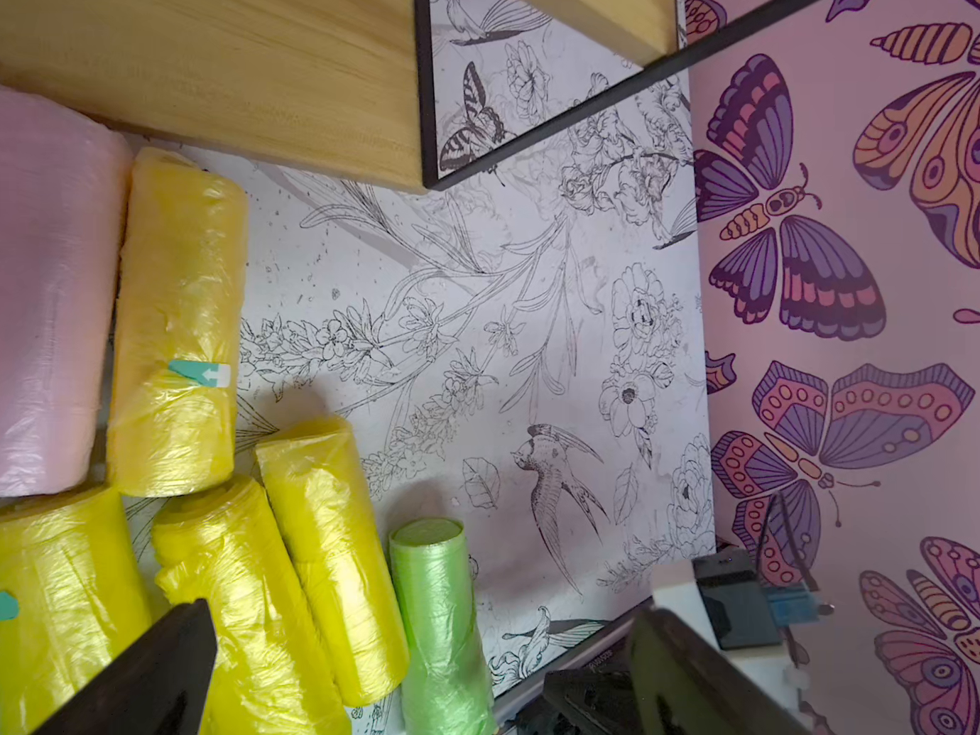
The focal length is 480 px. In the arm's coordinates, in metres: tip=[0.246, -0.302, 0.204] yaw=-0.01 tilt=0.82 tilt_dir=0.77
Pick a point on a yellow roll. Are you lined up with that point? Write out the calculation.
Yellow roll: pixel (171, 426)
Going straight down, the gripper lands at: (224, 505)
Offset right in the picture ≈ -0.022 m
Offset up in the picture ≈ 0.034 m
Picture right, in the arm's axes = (cos(yaw), sin(yaw)) = (cos(-0.01), sin(-0.01)) = (1.000, -0.010)
Picture up, in the arm's axes = (-sin(yaw), cos(yaw)) = (0.010, 1.000)
Move = offset right * picture right + offset up * picture up = -0.022 * (1.000, -0.010) + 0.034 * (0.010, 1.000) = (-0.022, 0.034) m
Goal = tip + move = (0.246, -0.302) + (-0.022, 0.034) = (0.224, -0.268) m
Distance to move = sqrt((-0.022)^2 + 0.034^2) = 0.040 m
Lined up (within 0.02 m)? 0.040 >= 0.02, so no
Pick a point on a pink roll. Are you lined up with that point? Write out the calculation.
Pink roll: pixel (24, 260)
Going straight down, the gripper lands at: (224, 505)
Offset right in the picture ≈ -0.073 m
Offset up in the picture ≈ 0.092 m
Picture right, in the arm's axes = (cos(yaw), sin(yaw)) = (cos(-0.01), sin(-0.01)) = (1.000, -0.010)
Picture up, in the arm's axes = (-sin(yaw), cos(yaw)) = (0.010, 1.000)
Move = offset right * picture right + offset up * picture up = -0.073 * (1.000, -0.010) + 0.092 * (0.010, 1.000) = (-0.072, 0.093) m
Goal = tip + move = (0.246, -0.302) + (-0.072, 0.093) = (0.174, -0.209) m
Distance to move = sqrt((-0.072)^2 + 0.093^2) = 0.118 m
Lined up (within 0.02 m)? 0.118 >= 0.02, so no
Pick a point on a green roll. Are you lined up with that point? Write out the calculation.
Green roll: pixel (445, 689)
Going straight down, the gripper lands at: (224, 505)
Offset right in the picture ≈ 0.130 m
Offset up in the picture ≈ -0.118 m
Picture right, in the arm's axes = (cos(yaw), sin(yaw)) = (cos(-0.01), sin(-0.01)) = (1.000, -0.010)
Picture up, in the arm's axes = (-sin(yaw), cos(yaw)) = (0.010, 1.000)
Move = offset right * picture right + offset up * picture up = 0.130 * (1.000, -0.010) + (-0.118) * (0.010, 1.000) = (0.129, -0.119) m
Goal = tip + move = (0.246, -0.302) + (0.129, -0.119) = (0.375, -0.421) m
Distance to move = sqrt(0.129^2 + (-0.119)^2) = 0.176 m
Lined up (within 0.02 m)? 0.176 >= 0.02, so no
